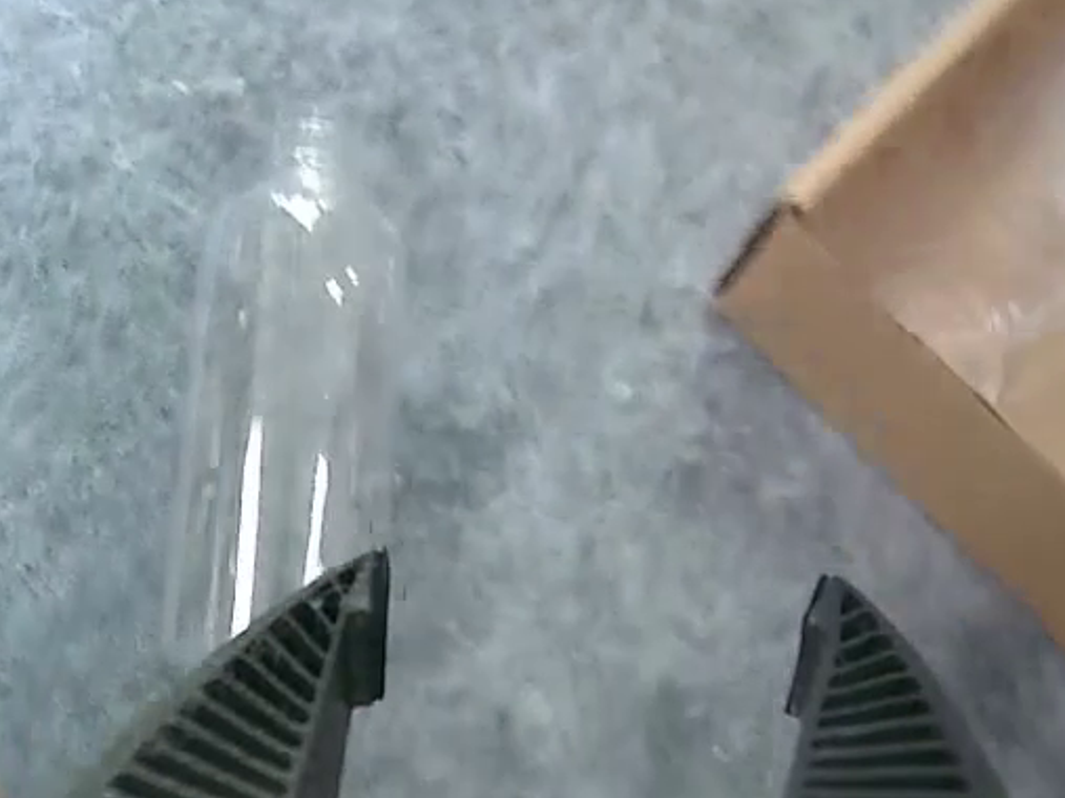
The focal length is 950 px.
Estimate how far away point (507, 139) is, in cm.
24.5
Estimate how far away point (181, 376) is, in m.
0.23
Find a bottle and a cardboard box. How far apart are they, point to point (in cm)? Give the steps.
Bottle: at (286, 475), depth ≈ 22.5 cm
Cardboard box: at (940, 280), depth ≈ 23.8 cm
Difference across the image ≈ 16.8 cm
Depth difference = 23.8 - 22.5 = 1.3 cm
Distance = sqrt(difference across the image^2 + depth difference^2) = sqrt(16.8^2 + 1.3^2) = 16.9 cm
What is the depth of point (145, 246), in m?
0.24
